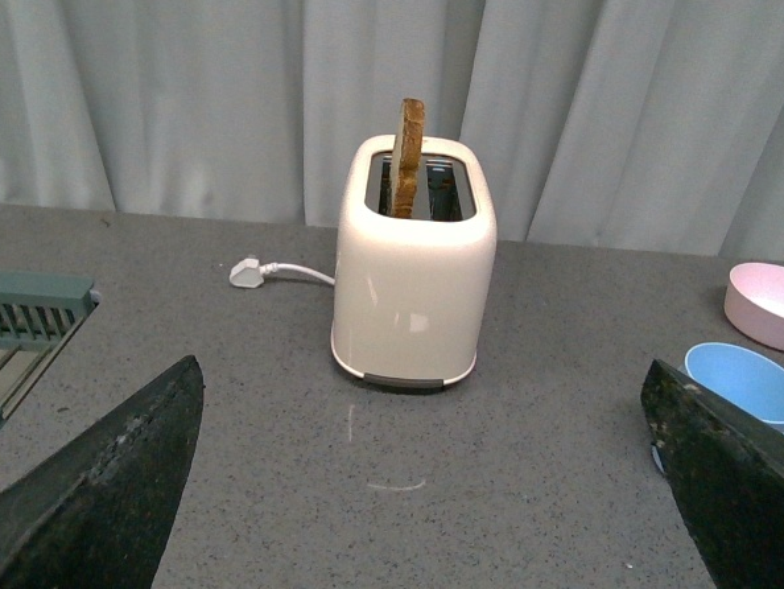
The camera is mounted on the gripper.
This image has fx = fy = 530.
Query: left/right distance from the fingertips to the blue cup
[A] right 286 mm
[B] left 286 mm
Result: A
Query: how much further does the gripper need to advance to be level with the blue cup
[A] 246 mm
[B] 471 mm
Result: A
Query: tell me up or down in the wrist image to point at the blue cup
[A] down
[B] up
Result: A
